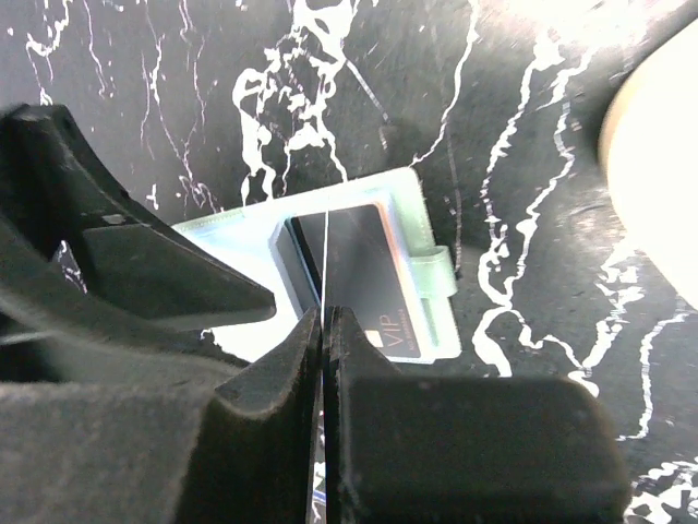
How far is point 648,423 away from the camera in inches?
8.15

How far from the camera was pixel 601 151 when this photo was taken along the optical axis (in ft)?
0.524

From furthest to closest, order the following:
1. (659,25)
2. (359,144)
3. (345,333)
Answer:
(359,144)
(659,25)
(345,333)

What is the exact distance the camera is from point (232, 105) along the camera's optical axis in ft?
0.715

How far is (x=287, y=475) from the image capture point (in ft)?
0.218

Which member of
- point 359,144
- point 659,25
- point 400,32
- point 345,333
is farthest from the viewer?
point 359,144

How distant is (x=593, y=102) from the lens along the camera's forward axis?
0.162 meters

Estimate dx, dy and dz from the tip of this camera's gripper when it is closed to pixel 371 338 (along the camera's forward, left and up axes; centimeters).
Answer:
(9.6, -2.0, -2.5)

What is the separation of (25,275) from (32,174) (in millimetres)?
68

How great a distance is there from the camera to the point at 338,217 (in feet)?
0.727

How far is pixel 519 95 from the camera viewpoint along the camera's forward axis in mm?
170

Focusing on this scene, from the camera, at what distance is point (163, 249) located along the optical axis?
0.580 ft

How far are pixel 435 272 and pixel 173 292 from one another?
0.118m

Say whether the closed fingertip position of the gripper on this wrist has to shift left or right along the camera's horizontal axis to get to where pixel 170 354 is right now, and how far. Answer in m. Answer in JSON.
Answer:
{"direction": "left", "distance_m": 0.047}

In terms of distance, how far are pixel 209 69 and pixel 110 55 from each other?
6.5 cm

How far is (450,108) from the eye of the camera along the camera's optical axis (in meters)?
0.181

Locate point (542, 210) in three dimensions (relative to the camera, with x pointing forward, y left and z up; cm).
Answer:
(18.5, -8.3, 2.4)

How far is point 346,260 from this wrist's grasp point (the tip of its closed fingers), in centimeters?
8.4

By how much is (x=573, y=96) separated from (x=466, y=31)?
1.92 inches

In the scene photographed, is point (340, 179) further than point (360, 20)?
Yes

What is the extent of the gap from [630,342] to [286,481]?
0.189 meters

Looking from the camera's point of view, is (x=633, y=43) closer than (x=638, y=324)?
Yes

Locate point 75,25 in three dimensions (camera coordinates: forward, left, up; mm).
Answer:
(232, 150, 131)

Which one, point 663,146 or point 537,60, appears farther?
point 537,60

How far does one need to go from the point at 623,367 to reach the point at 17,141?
265mm

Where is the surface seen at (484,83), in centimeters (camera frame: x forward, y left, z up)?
(17.3, -5.5, 7.4)

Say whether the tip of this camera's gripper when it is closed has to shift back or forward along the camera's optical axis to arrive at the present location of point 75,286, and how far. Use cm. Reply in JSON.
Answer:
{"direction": "back", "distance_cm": 3.0}
